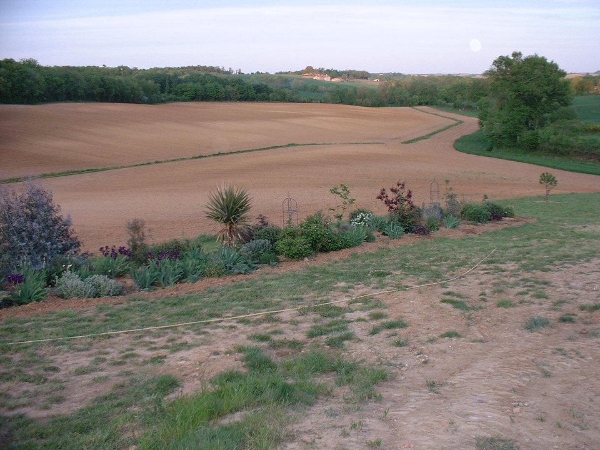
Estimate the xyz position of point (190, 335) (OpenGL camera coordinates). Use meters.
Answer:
(-1.43, -1.44, -6.66)

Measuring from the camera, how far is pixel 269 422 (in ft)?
13.9

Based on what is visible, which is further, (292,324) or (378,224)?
(378,224)

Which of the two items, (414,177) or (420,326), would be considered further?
(414,177)

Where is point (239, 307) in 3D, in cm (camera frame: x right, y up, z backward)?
(-94, -128, -792)

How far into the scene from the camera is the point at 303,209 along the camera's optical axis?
75.1 feet

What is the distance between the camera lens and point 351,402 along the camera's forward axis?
15.3 ft

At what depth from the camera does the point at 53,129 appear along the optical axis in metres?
47.5

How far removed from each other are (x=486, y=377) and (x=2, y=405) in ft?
15.2

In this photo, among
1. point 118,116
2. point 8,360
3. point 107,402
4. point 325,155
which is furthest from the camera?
point 118,116

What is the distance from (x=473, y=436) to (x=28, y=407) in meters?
3.93

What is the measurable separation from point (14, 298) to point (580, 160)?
46708 millimetres

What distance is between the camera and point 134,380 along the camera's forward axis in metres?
5.20

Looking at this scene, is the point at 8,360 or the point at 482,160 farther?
the point at 482,160

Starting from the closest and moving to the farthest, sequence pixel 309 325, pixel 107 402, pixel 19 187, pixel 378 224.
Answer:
pixel 107 402 → pixel 309 325 → pixel 378 224 → pixel 19 187

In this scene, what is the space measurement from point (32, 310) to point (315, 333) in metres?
4.57

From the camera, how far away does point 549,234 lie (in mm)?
13594

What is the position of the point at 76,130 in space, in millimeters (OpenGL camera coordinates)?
(-21440, 9086, -49031)

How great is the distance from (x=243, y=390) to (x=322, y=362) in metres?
1.08

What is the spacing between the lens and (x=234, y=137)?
53.9 meters

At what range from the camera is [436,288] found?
8602 millimetres

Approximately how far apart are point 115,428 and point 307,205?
19890mm

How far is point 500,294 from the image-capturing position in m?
8.06
